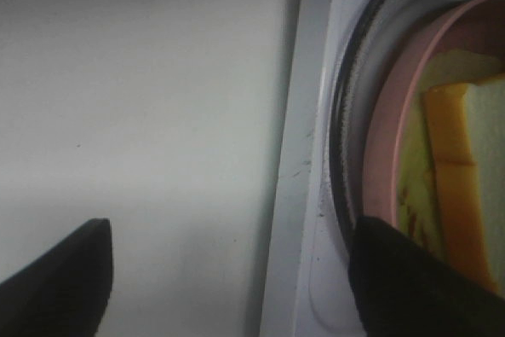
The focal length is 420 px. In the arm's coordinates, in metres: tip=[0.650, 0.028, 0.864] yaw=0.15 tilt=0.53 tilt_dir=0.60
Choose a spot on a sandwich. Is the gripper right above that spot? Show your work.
Sandwich: at (458, 164)
Going straight down, the gripper lands at: (121, 169)
Gap right in the image ≈ 0.143 m
Gap up in the image ≈ 0.008 m
Image right, in the arm's axes = (cos(yaw), sin(yaw)) = (cos(0.15), sin(0.15)) = (0.989, 0.149)
Image up, in the arm's axes = (-sin(yaw), cos(yaw)) = (-0.149, 0.989)
Move = gap right · image right + gap up · image up = 0.143 · (0.989, 0.149) + 0.008 · (-0.149, 0.989) = (0.140, 0.029) m
Target = tip + move = (0.650, 0.028) + (0.140, 0.029) = (0.790, 0.057) m
Length of the move = √(0.140² + 0.029²) = 0.143 m
Lined up (within 0.02 m)? 0.143 ≥ 0.02, so no
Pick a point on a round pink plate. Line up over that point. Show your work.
Round pink plate: at (393, 129)
Going straight down, the gripper lands at: (121, 169)
Gap right in the image ≈ 0.112 m
Gap up in the image ≈ 0.025 m
Image right, in the arm's axes = (cos(yaw), sin(yaw)) = (cos(0.15), sin(0.15)) = (0.989, 0.149)
Image up, in the arm's axes = (-sin(yaw), cos(yaw)) = (-0.149, 0.989)
Move = gap right · image right + gap up · image up = 0.112 · (0.989, 0.149) + 0.025 · (-0.149, 0.989) = (0.107, 0.041) m
Target = tip + move = (0.650, 0.028) + (0.107, 0.041) = (0.757, 0.069) m
Length of the move = √(0.107² + 0.041²) = 0.115 m
Lined up already (within 0.02 m)? 0.115 ≥ 0.02, so no
